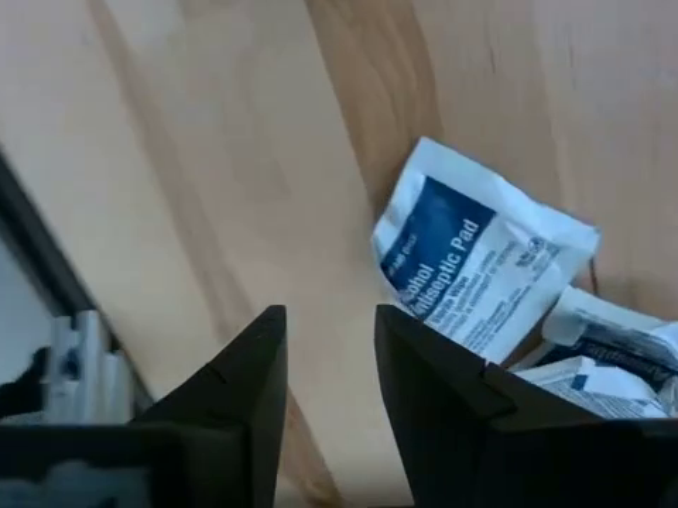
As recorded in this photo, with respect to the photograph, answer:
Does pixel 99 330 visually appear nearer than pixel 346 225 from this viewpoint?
No

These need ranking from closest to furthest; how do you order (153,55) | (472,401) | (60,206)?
(472,401) < (153,55) < (60,206)

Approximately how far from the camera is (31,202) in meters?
0.131

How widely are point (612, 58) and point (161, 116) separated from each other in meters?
0.102

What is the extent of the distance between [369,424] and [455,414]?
9.4 cm

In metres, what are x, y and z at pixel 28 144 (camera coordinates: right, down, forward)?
(-0.088, -0.031, 0.121)

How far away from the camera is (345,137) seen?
110mm

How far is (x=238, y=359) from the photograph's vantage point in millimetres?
75

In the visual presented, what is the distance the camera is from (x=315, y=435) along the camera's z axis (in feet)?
0.529

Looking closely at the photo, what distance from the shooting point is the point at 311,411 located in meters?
0.156

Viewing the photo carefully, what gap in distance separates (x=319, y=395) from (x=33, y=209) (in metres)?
0.107

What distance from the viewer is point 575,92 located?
0.329ft

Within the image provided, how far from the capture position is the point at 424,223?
0.114m

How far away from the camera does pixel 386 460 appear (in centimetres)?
16.2

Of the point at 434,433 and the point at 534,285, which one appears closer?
the point at 434,433

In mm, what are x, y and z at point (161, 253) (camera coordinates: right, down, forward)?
(-53, 0, 133)

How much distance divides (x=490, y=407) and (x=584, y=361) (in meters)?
0.063

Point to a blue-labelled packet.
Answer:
[478, 275]
